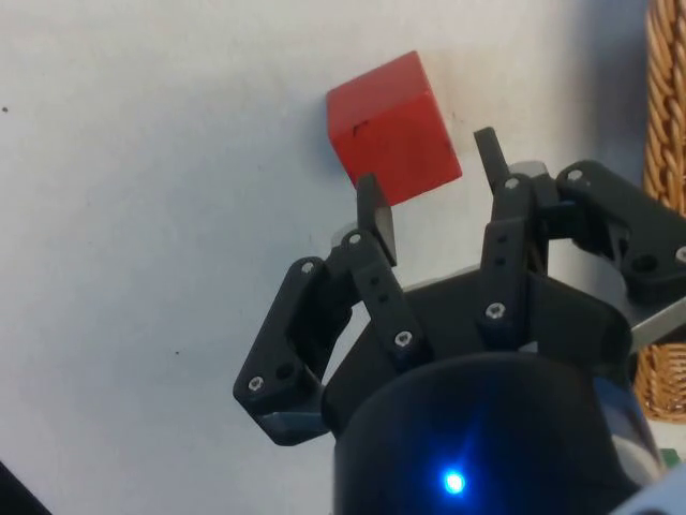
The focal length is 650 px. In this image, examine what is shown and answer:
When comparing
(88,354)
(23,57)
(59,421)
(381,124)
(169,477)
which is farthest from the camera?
(169,477)

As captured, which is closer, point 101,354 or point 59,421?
point 101,354

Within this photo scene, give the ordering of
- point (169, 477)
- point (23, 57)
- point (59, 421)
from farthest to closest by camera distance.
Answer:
point (169, 477) → point (59, 421) → point (23, 57)

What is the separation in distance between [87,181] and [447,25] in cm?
20.8

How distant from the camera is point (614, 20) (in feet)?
1.032

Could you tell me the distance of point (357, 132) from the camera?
0.257 metres

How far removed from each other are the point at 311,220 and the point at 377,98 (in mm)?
122

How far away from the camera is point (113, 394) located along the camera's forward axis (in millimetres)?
467

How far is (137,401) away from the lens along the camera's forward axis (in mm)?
473

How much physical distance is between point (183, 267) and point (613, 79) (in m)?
0.261

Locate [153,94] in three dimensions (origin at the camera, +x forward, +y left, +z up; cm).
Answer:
(33.2, 9.7, 8.8)

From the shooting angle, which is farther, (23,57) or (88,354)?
(88,354)

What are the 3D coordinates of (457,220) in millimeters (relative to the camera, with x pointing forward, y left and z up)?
(382, -66, 29)

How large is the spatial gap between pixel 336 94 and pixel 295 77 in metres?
0.030

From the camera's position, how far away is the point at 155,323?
42.7 centimetres

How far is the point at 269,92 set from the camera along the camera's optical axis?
0.332 m

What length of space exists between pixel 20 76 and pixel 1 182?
0.217 feet

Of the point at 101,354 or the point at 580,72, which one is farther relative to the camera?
the point at 101,354

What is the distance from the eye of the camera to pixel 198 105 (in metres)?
0.336

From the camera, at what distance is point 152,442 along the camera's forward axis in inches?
19.76

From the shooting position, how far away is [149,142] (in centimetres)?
34.8

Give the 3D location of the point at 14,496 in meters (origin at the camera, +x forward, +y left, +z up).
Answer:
(0.538, 0.271, -0.186)
